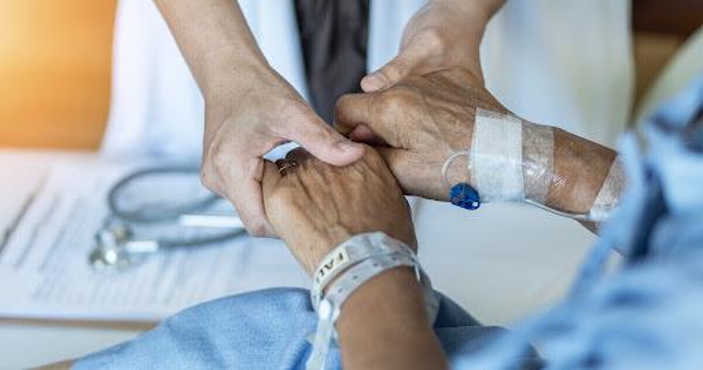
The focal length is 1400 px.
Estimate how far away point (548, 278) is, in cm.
122.4
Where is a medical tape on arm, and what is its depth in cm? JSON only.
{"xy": [526, 165], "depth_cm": 97.5}
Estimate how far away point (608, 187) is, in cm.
97.8
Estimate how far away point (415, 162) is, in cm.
100.8
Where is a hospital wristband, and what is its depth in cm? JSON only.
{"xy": [352, 257], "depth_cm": 87.0}
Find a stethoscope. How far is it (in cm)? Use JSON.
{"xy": [159, 212], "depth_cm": 132.6}
